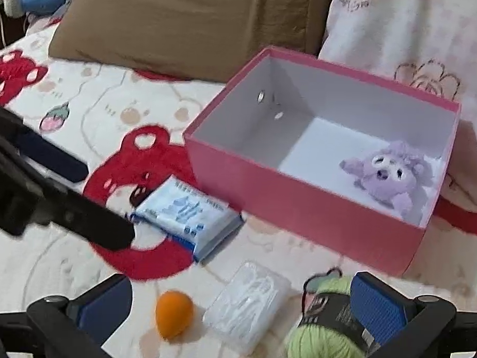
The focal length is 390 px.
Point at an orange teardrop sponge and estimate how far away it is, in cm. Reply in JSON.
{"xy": [175, 308], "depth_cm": 37.3}
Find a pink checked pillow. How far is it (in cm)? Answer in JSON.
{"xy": [459, 0], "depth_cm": 37.9}
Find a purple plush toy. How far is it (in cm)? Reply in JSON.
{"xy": [390, 173], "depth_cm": 44.8}
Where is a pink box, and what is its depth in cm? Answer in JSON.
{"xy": [267, 148], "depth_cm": 55.1}
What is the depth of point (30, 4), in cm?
107.9
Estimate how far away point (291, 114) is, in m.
0.587
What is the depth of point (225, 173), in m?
0.442
